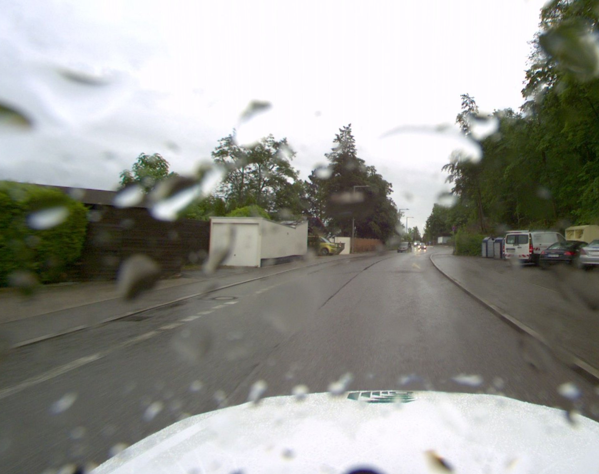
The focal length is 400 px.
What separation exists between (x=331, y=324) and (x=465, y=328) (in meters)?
2.39

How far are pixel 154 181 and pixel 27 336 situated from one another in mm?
30661

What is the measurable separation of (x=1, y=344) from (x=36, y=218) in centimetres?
684

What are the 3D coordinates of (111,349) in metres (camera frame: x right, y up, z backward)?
(-2.53, -1.56, -6.27)

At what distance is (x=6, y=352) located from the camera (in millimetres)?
6406

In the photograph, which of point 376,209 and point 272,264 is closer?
point 272,264

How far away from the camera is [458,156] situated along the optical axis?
43451 mm

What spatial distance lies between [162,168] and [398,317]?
36000 mm

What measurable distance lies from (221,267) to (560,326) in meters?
16.5

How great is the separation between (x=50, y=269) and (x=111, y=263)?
178 cm

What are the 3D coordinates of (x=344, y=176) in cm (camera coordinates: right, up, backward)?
(763, 942, -6347)

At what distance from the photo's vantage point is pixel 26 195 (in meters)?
12.5

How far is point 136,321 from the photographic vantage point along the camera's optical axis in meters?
8.38

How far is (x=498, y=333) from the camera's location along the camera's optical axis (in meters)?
6.13

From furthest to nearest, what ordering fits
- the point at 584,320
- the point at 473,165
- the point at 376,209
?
1. the point at 376,209
2. the point at 473,165
3. the point at 584,320

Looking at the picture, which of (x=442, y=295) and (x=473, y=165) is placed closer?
(x=442, y=295)

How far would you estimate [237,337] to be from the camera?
6.63 m

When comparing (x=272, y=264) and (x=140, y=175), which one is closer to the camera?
(x=272, y=264)

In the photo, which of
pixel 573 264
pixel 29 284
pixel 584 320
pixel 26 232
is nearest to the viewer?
pixel 584 320

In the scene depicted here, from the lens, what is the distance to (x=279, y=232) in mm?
24693

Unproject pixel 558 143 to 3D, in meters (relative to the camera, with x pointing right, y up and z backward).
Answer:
(18.54, 6.64, -25.89)

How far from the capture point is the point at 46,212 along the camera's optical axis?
12.9 meters

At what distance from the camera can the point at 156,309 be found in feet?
30.8
